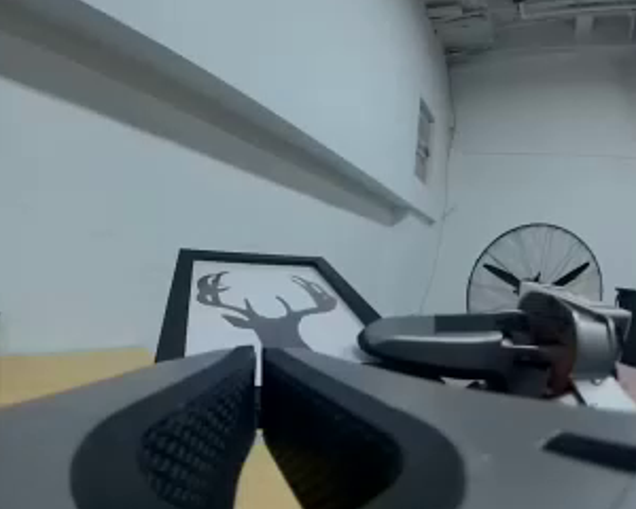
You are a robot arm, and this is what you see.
Query: For this image, determine the depth of the table at column 39, row 380.
Result: Roughly 20.0 inches.
Query: depth from camera for the surface at column 45, row 81
Result: 18.6 inches.
Query: Give me the range from the camera to the surface at column 202, row 153.
Result: Approximately 34.8 inches.
Query: What's the spatial distance between the table at column 39, row 380 and the surface at column 308, row 81?
Result: Around 45.1 inches, point to point.
Query: What's the distance from my viewpoint to the surface at column 361, row 168?
Result: 55.4 inches, roughly.
